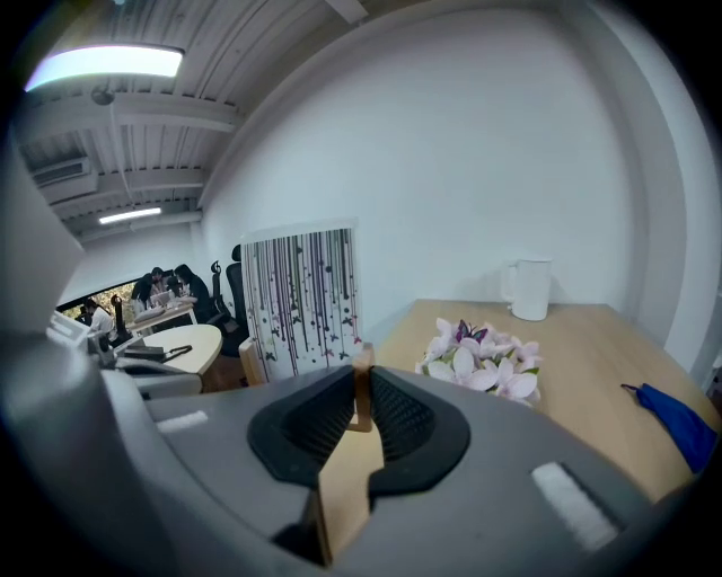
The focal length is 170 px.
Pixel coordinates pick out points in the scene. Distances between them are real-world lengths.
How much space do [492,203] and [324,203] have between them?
3.112ft

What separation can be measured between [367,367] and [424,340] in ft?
1.533

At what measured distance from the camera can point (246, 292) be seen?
11.7 cm

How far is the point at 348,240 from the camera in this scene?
0.343 ft

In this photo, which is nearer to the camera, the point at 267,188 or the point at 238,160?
the point at 267,188

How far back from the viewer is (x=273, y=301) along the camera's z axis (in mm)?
115

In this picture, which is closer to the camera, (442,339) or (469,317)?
(442,339)

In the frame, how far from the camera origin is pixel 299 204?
1.165m

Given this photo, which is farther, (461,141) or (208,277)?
(208,277)

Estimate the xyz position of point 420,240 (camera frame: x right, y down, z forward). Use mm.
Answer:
(280, -212, 797)

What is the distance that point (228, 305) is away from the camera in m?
2.178

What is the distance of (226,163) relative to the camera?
1.660 metres

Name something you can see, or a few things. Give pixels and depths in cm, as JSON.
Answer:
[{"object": "striped card", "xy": [300, 299], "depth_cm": 11.2}]

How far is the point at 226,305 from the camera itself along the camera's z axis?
218.6cm

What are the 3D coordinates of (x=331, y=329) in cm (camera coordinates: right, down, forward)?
(-2.1, 3.1, 11.0)

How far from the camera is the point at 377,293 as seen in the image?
39.62 inches

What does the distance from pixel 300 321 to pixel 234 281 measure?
1.654m

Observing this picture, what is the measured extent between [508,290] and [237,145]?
2902 mm
